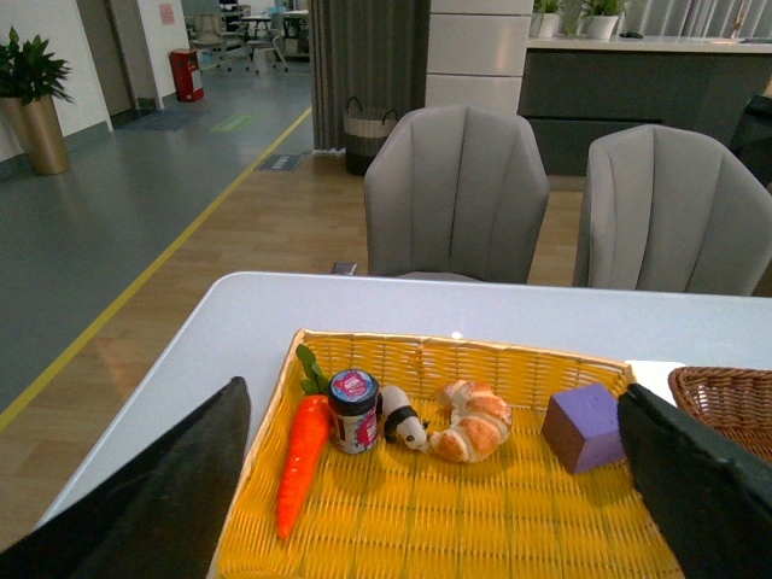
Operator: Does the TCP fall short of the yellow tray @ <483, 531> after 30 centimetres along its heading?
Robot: No
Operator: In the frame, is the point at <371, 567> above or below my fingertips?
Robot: Below
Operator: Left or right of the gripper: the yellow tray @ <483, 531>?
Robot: right
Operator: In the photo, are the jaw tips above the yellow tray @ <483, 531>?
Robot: Yes
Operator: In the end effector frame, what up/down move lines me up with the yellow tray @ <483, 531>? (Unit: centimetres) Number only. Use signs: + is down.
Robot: 32.7
